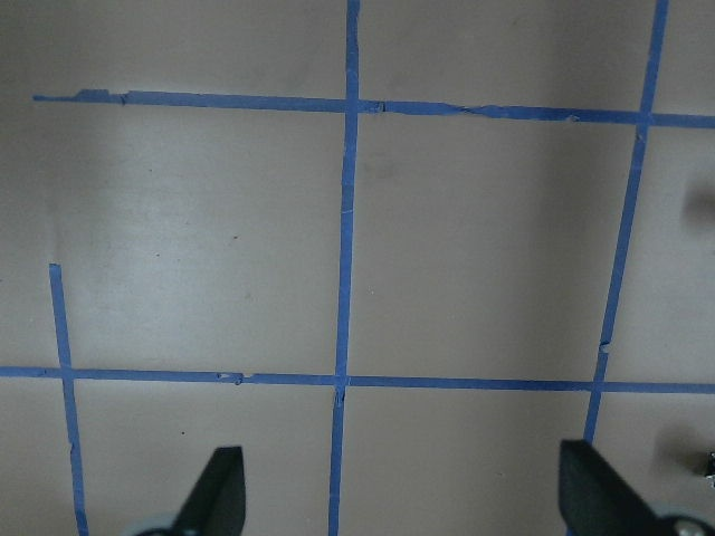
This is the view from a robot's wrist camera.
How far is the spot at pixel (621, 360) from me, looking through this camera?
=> approximately 47.5cm
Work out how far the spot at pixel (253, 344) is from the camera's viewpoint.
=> approximately 46.3cm
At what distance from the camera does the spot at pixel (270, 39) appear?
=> approximately 39.9cm
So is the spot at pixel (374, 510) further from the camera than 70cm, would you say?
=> no
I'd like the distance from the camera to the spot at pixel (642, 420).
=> approximately 49.2cm
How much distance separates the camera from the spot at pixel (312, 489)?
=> approximately 50.3cm
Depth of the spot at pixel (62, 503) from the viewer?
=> approximately 50.1cm
